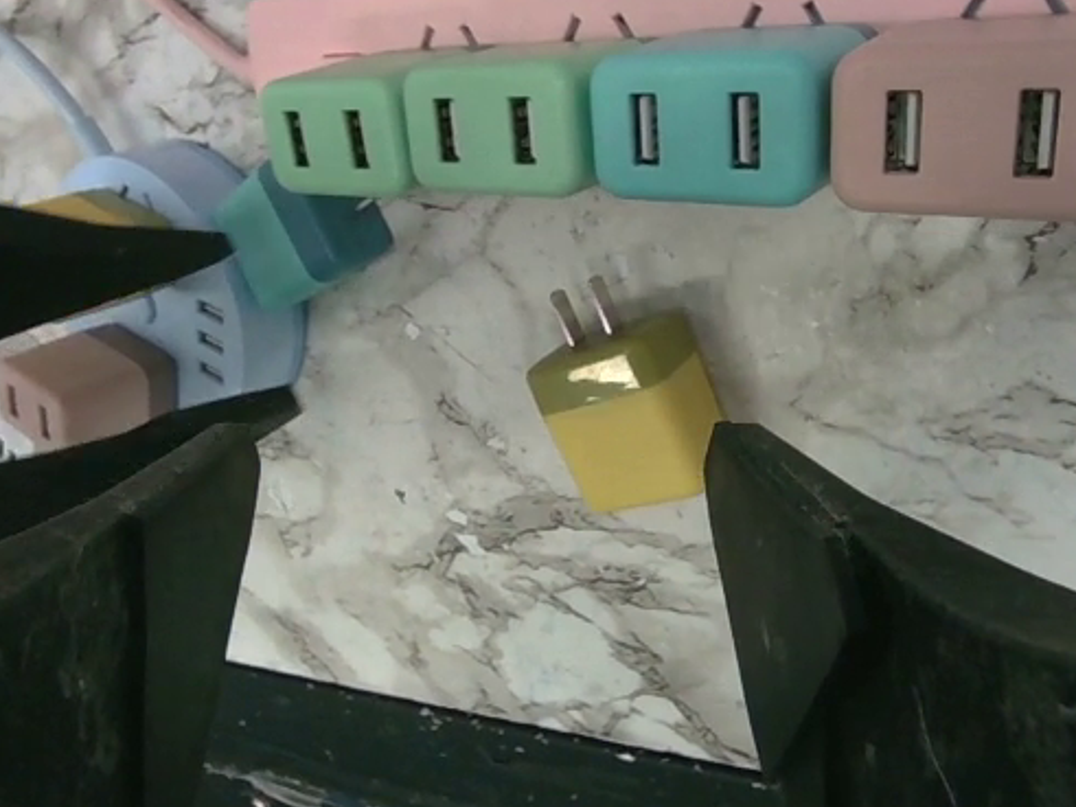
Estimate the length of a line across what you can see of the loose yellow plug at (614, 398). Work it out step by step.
Real size ≈ 4.5 cm
Endpoints: (546, 425), (703, 364)
Size in pixels = √((703 - 546)² + (425 - 364)²) = 168 px
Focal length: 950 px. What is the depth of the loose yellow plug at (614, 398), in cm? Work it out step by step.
Distance from the camera = focal length × real size / size in pixels = 950 × 4.5 / 168 = 25.4 cm
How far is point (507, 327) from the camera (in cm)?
29.0
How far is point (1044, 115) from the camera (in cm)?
13.1
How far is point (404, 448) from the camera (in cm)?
33.2
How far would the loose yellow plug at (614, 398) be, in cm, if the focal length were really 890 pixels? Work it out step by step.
Distance from the camera = focal length × real size / size in pixels = 890 × 4.5 / 168 = 23.8 cm
